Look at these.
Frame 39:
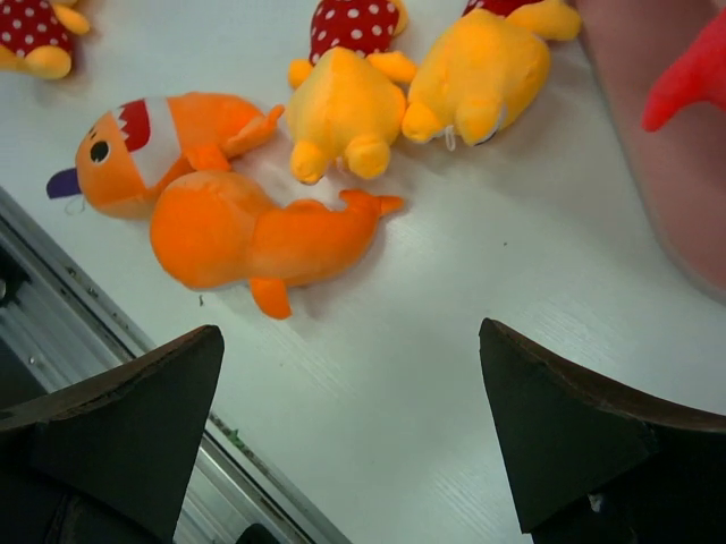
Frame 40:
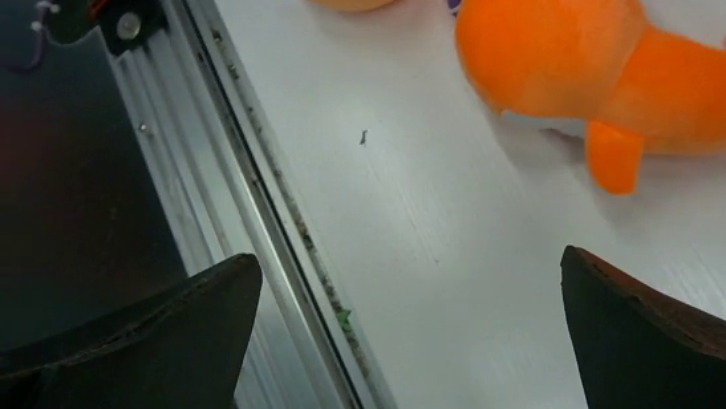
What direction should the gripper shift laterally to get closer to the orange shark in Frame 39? left
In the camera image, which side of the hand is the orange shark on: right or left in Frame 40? right
